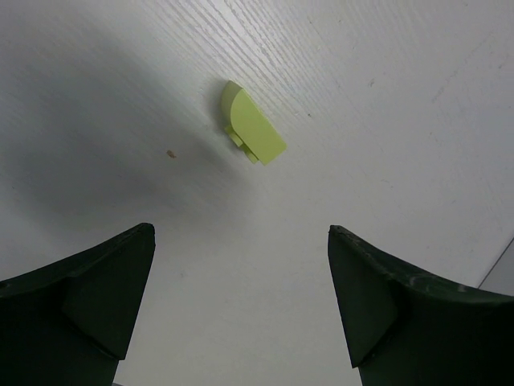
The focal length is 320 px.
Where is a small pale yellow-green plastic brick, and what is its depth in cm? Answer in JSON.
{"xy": [250, 130], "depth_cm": 18.8}
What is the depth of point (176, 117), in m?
0.202
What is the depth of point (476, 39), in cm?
23.7
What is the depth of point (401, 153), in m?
0.267
